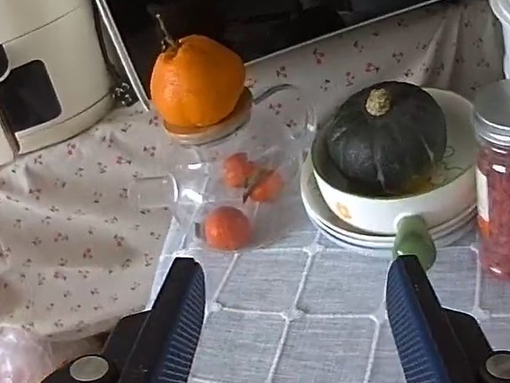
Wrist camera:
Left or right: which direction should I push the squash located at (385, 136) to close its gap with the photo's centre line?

left

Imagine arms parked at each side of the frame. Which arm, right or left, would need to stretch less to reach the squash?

right

